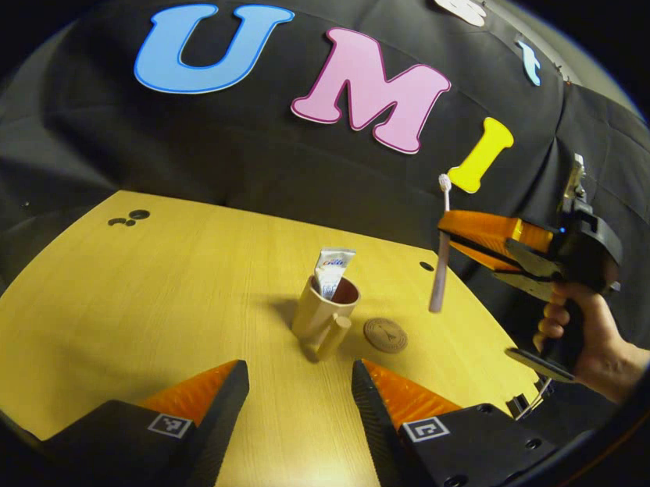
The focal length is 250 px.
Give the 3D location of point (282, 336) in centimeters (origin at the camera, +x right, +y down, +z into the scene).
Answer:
(-6.1, 15.6, 34.0)

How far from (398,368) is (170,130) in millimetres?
724

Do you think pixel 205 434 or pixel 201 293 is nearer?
pixel 205 434

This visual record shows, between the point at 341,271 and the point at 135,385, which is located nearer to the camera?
the point at 135,385

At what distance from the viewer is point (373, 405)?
0.09m

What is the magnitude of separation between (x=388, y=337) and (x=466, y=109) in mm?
697

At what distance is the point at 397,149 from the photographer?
1.957 ft

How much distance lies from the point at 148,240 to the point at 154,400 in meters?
0.45

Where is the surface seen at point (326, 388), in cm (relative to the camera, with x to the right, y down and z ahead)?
(0.6, 21.7, 28.0)

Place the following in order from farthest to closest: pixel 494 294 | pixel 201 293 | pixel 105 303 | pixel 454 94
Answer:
pixel 494 294, pixel 454 94, pixel 201 293, pixel 105 303

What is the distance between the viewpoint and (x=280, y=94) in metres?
0.46

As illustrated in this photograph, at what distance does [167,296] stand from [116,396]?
0.643 ft

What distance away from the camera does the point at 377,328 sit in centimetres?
42.5

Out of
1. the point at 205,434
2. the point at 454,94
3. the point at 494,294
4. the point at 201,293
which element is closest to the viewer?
the point at 205,434

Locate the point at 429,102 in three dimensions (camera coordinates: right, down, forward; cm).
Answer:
(27.7, -41.4, 51.0)

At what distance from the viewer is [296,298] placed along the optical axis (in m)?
0.43

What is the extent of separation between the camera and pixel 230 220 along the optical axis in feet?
1.95

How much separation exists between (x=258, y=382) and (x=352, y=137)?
0.59 m

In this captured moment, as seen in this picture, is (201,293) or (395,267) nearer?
(201,293)

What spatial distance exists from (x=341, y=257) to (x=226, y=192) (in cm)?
44.1

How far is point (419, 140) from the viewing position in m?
0.58

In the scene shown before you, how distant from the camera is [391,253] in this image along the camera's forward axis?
2.429 ft

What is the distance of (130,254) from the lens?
1.176 feet
